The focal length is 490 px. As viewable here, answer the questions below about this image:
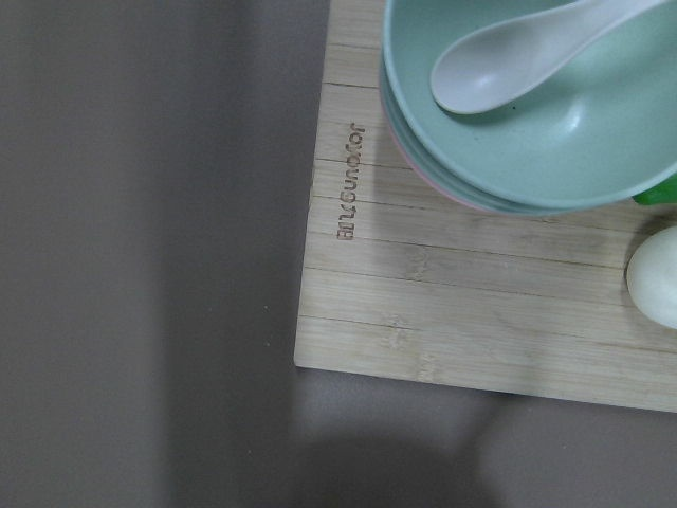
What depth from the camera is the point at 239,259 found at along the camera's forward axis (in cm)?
32.1

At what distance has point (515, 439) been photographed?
32.1 centimetres

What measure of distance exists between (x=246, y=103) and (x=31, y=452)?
11.31 inches

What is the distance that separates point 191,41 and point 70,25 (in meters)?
0.080

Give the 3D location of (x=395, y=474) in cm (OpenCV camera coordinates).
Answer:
(3.7, 14.9, 32.8)

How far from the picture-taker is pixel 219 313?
325 mm

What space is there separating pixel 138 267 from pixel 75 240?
4.6cm

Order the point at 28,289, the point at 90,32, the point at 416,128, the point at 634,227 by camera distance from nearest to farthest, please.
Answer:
the point at 416,128
the point at 634,227
the point at 90,32
the point at 28,289

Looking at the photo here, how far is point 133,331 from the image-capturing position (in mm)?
330

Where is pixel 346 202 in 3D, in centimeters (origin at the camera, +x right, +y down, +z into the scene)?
(0.4, -3.0, 29.8)

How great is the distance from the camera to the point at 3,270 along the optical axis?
0.332 metres

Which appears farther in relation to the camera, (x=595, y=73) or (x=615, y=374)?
(x=615, y=374)

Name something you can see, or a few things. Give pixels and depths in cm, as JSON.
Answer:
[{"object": "mint-green bowl", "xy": [549, 138], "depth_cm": 23.2}, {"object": "white spoon", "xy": [508, 64], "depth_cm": 22.3}, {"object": "bamboo cutting board", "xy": [456, 308], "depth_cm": 30.1}]

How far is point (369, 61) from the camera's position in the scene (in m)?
0.286

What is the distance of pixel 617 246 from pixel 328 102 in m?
0.193

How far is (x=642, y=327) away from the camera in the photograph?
29.6 cm

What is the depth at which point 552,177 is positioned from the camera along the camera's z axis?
0.215m
